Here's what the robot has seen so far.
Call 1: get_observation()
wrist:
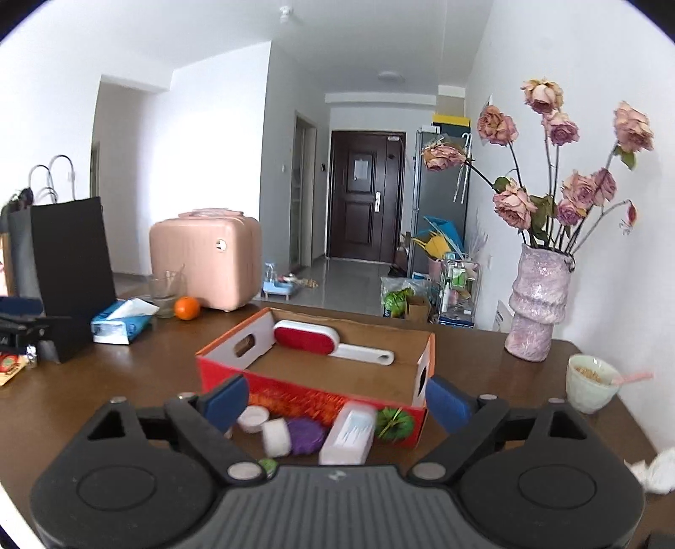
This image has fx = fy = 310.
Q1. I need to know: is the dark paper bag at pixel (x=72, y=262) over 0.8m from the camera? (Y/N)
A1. N

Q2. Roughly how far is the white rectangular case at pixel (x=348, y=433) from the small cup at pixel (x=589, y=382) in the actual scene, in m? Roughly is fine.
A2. 0.4m

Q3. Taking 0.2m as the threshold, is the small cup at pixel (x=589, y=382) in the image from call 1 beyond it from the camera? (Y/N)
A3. Y

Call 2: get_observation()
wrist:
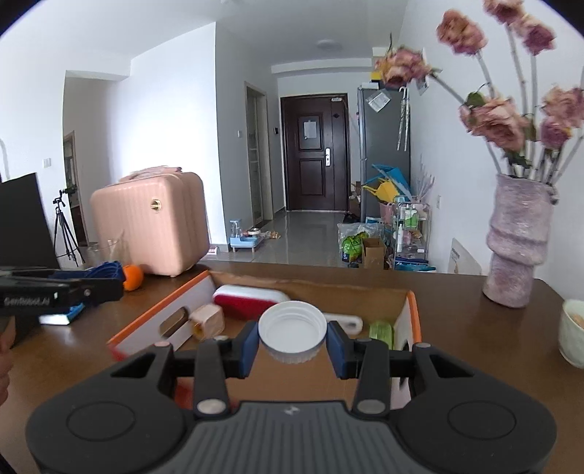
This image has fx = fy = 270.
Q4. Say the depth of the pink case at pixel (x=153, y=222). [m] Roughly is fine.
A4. 0.5m

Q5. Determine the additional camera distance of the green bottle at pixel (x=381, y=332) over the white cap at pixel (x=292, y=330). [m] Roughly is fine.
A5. 0.2m

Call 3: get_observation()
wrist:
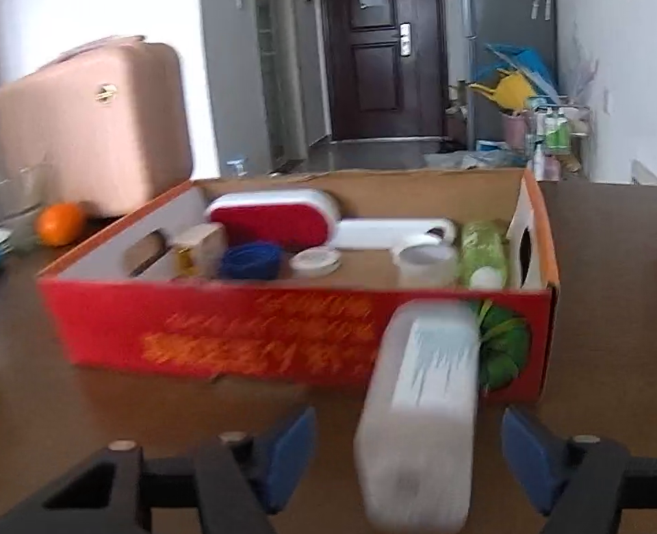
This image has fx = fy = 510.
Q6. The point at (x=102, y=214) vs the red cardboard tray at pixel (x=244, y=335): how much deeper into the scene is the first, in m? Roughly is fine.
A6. 0.4m

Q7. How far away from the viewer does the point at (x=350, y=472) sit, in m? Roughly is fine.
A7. 0.2m

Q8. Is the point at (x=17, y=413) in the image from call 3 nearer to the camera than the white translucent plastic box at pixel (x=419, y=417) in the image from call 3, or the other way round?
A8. The white translucent plastic box at pixel (x=419, y=417) in the image from call 3

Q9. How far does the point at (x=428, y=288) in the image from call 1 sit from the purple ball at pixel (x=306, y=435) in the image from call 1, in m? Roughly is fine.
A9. 2.5m

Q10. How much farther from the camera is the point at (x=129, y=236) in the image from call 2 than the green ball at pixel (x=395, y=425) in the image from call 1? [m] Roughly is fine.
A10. 0.2m

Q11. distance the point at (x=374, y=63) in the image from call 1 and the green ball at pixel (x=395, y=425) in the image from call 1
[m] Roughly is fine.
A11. 3.8m

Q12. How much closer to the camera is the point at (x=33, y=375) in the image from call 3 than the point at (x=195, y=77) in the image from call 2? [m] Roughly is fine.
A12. 1.9m

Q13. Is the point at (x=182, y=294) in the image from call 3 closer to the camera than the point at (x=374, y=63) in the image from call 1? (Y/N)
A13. Y

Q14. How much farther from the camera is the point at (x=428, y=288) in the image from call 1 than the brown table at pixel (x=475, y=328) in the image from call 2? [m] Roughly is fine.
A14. 2.3m

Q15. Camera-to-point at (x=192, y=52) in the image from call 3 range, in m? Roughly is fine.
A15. 2.7m

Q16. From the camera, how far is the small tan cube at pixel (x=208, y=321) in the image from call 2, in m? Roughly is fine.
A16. 0.4m

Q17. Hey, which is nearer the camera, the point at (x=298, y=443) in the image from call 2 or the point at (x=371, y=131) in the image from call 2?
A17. The point at (x=298, y=443) in the image from call 2

